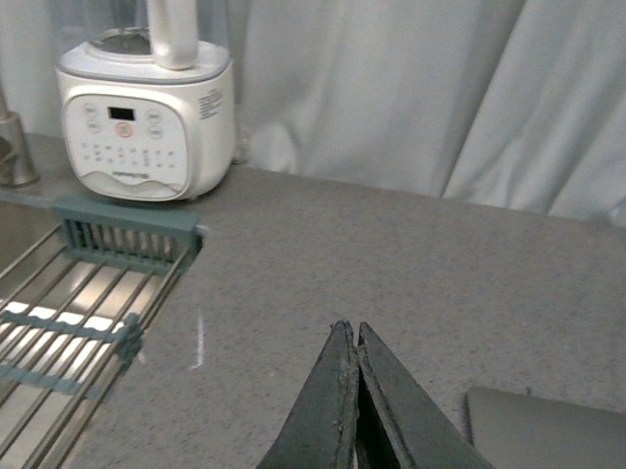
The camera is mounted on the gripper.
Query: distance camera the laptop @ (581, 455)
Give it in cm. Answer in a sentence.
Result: Relative to the camera, the laptop @ (581, 455) sits at a depth of 35.8 centimetres.
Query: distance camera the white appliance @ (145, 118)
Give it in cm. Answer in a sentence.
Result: Relative to the camera, the white appliance @ (145, 118) sits at a depth of 52.5 centimetres.
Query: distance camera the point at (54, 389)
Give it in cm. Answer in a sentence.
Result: Relative to the camera, the point at (54, 389) sits at a depth of 44.9 centimetres.
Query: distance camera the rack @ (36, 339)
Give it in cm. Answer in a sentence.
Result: Relative to the camera, the rack @ (36, 339) sits at a depth of 50.1 centimetres.
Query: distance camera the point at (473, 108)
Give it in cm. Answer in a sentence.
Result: Relative to the camera, the point at (473, 108) sits at a depth of 63.6 centimetres.
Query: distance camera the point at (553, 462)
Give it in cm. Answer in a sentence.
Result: Relative to the camera, the point at (553, 462) sits at a depth of 35.0 centimetres.
